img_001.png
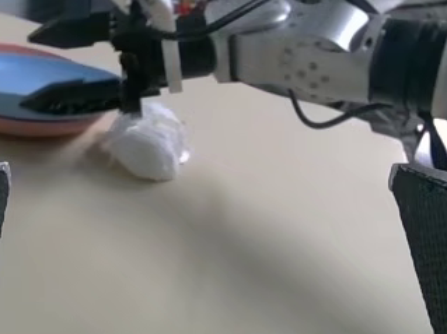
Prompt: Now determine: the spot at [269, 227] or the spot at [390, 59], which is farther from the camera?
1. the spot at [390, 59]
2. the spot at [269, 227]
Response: 2

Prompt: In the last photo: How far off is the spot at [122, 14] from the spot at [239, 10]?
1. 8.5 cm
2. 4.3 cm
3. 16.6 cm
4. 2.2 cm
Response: 1

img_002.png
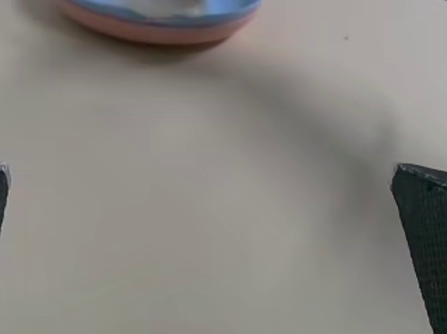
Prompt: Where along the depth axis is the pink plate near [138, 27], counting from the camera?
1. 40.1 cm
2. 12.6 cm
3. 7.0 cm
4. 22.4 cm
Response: 1

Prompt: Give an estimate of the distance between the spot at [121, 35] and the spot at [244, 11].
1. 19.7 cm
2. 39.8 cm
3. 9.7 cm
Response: 3

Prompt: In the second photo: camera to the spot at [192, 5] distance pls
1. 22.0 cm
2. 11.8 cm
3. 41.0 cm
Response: 3

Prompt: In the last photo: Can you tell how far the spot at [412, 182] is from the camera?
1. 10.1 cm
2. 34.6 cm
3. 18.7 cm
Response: 1

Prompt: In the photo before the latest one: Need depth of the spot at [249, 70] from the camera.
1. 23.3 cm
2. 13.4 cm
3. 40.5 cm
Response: 3

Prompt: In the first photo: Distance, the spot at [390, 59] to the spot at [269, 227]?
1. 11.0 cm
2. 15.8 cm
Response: 2

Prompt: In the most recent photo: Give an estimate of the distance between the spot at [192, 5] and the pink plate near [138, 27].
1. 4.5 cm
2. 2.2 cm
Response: 1

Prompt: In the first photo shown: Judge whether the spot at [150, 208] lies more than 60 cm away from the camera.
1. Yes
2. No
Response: 2

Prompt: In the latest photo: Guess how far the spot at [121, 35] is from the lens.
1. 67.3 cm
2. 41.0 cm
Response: 2

